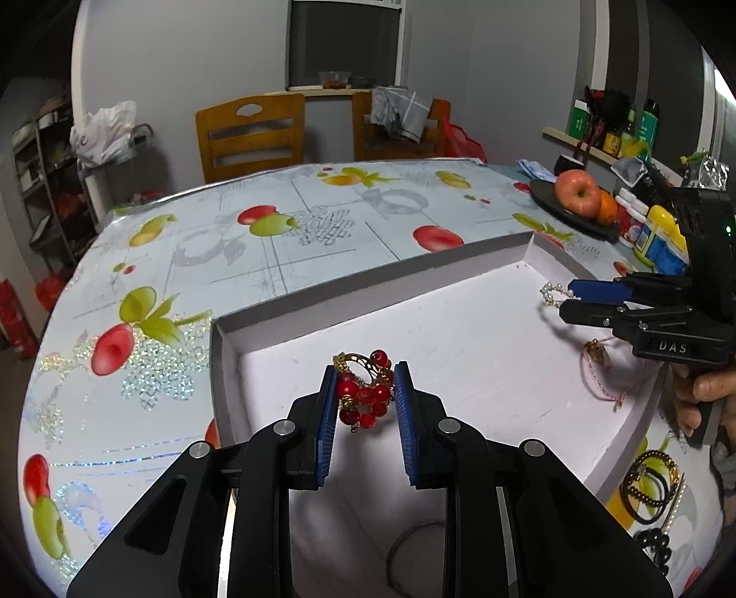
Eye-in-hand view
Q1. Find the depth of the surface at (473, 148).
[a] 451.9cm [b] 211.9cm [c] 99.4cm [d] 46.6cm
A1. [c]

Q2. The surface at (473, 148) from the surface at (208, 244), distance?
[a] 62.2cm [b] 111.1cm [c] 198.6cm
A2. [b]

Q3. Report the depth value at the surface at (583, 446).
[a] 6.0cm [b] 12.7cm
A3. [b]

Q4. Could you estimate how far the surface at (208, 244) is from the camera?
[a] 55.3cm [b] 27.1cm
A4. [b]

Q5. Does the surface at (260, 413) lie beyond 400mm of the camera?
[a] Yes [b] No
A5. [b]

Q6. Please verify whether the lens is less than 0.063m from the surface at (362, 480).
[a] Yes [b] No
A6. [b]

